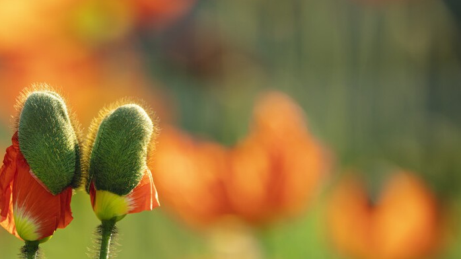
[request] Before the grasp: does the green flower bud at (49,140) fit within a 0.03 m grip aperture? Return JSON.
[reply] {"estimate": true}
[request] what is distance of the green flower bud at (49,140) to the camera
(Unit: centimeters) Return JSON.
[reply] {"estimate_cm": 30.7}
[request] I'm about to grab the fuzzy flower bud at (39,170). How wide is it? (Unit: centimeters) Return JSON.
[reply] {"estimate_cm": 1.7}
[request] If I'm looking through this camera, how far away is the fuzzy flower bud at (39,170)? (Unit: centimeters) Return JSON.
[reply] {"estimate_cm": 30.8}
